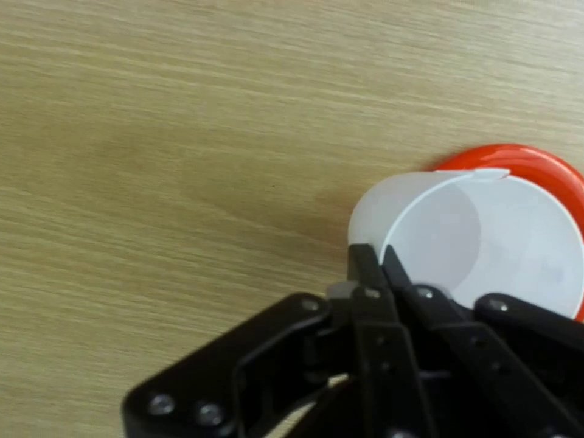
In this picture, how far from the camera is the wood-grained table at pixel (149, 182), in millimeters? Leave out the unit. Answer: 261
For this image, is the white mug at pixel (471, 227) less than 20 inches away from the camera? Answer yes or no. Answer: yes
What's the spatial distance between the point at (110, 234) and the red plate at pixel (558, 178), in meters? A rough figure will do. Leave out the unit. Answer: 0.26
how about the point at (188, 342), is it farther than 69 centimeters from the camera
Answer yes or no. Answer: no
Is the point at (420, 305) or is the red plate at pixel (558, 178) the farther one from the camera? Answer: red plate at pixel (558, 178)
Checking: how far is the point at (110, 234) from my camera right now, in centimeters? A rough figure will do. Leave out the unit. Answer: 27
